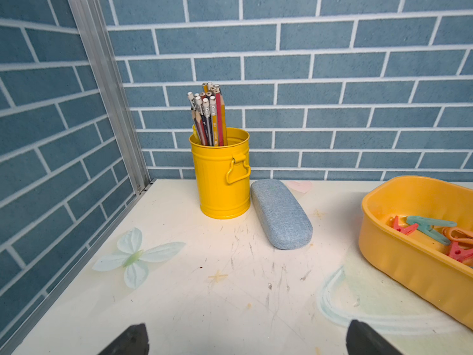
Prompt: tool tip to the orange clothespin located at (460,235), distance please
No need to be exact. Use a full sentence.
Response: Right now, the orange clothespin located at (460,235) is 36 cm from the gripper tips.

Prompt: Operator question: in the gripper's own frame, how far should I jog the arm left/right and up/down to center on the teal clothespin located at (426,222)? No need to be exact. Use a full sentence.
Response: Aligning the claw with the teal clothespin located at (426,222) in the gripper's frame takes 27 cm right and 8 cm down.

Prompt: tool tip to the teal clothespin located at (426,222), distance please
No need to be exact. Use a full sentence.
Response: Right now, the teal clothespin located at (426,222) is 36 cm from the gripper tips.

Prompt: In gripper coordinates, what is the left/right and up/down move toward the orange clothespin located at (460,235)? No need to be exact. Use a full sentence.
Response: To line the gripper up with the orange clothespin located at (460,235) in its own frame, it should move 30 cm right and 8 cm down.

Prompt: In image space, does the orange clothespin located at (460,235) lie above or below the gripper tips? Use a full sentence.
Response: The orange clothespin located at (460,235) appears above the gripper tips in the image.

